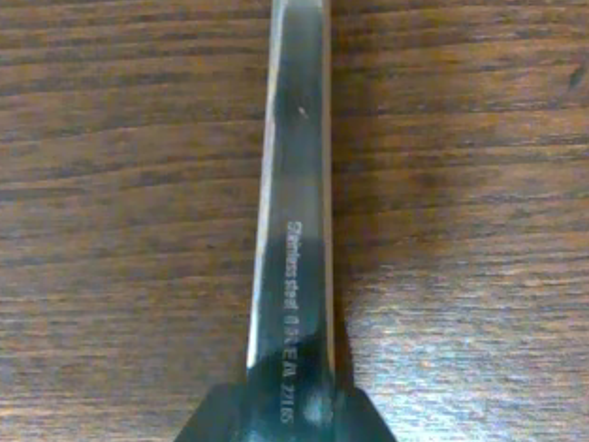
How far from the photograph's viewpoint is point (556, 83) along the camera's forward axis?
0.090 metres

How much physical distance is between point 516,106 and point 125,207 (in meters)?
0.061

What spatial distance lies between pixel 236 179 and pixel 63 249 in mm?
29

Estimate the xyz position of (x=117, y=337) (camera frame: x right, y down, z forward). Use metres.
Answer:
(-0.028, 0.018, 0.096)

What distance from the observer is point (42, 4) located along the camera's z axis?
0.279 ft

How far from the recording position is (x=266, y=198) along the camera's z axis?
9.1 cm

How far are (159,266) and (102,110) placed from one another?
0.082 feet

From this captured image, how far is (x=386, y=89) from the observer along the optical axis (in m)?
0.090

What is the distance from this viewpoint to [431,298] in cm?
9.7

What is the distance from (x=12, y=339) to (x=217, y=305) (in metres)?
0.033

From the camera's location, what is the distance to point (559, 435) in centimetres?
10.3

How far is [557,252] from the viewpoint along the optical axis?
96mm

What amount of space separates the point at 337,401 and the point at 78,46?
63 mm

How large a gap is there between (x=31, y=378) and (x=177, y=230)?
3.4 centimetres

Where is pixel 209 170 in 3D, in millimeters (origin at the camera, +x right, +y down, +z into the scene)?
(-13, -8, 91)

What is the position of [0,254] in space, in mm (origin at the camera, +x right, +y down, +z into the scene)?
(-45, 5, 93)

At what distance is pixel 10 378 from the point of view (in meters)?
0.097

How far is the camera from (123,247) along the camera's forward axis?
0.305ft
